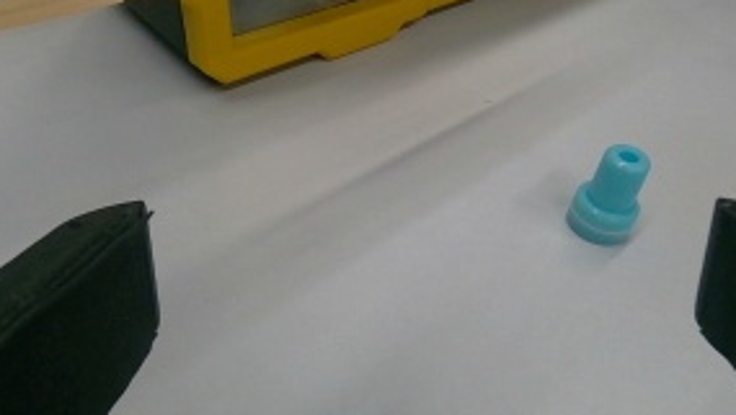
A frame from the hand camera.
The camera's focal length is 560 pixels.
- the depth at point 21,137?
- 25.0 centimeters
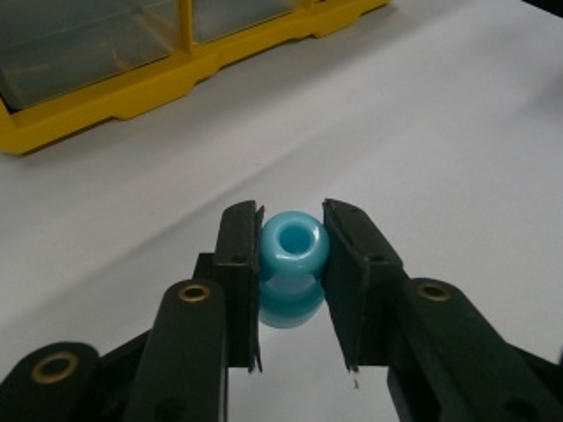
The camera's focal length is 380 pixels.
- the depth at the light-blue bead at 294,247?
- 9.7 centimeters
